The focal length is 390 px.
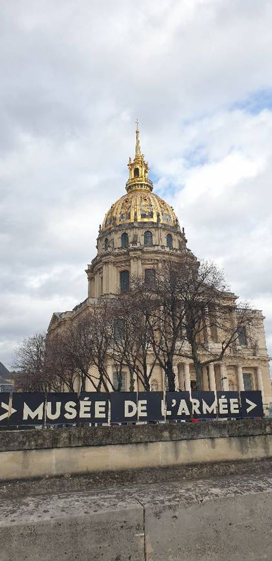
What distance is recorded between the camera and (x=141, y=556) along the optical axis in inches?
149

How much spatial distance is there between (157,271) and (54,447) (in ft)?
106

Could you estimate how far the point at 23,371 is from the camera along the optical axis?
1944 inches

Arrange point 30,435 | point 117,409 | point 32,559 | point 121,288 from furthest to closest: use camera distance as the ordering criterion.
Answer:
point 121,288 > point 117,409 > point 30,435 > point 32,559

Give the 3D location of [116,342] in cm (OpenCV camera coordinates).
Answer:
(-156, 510, 3192)

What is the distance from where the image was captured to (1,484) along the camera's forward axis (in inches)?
223

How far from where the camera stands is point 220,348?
59.9 meters

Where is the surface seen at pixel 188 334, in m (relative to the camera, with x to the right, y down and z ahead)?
(3.52, 3.60, 26.11)

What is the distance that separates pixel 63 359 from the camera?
3825cm

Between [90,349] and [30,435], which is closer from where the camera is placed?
[30,435]

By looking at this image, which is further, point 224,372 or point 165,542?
point 224,372

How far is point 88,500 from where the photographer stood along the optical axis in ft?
13.9

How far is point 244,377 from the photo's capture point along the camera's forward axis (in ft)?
213

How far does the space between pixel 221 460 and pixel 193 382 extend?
56822 mm

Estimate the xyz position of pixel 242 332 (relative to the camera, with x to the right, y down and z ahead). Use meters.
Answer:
(9.58, 4.68, 35.22)

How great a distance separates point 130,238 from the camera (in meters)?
74.8

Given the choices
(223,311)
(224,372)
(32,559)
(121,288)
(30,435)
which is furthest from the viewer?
(121,288)

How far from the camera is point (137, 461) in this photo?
6.42 metres

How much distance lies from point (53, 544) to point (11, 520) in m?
0.45

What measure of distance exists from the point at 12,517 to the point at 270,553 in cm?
271

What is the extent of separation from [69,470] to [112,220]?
246ft

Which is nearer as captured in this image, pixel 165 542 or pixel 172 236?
pixel 165 542

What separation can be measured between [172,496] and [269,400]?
214ft
